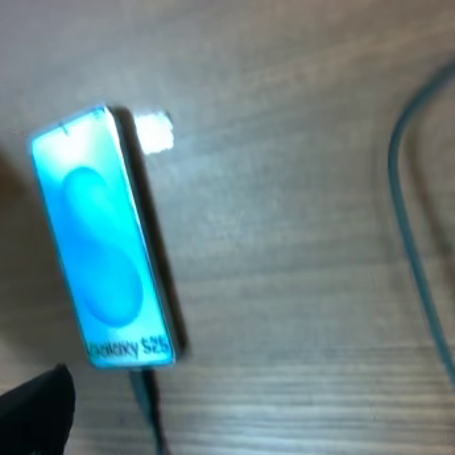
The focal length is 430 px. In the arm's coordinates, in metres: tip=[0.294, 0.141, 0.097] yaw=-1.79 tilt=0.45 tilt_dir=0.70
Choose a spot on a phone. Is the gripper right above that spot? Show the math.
Phone: at (95, 197)
Going straight down, the gripper lands at: (368, 277)
Error right in the picture ≈ -0.152 m
Error up in the picture ≈ 0.032 m
Picture right, in the arm's axes = (cos(yaw), sin(yaw)) = (cos(-1.79), sin(-1.79)) = (-0.217, -0.976)
Picture up, in the arm's axes = (-sin(yaw), cos(yaw)) = (0.976, -0.217)
Move = error right · picture right + error up · picture up = -0.152 · (-0.217, -0.976) + 0.032 · (0.976, -0.217) = (0.064, 0.141) m
New position = tip + move = (0.294, 0.141) + (0.064, 0.141) = (0.358, 0.282) m
Distance to move = √(0.064² + 0.141²) = 0.155 m
Lined up (within 0.02 m)? 0.155 ≥ 0.02, so no
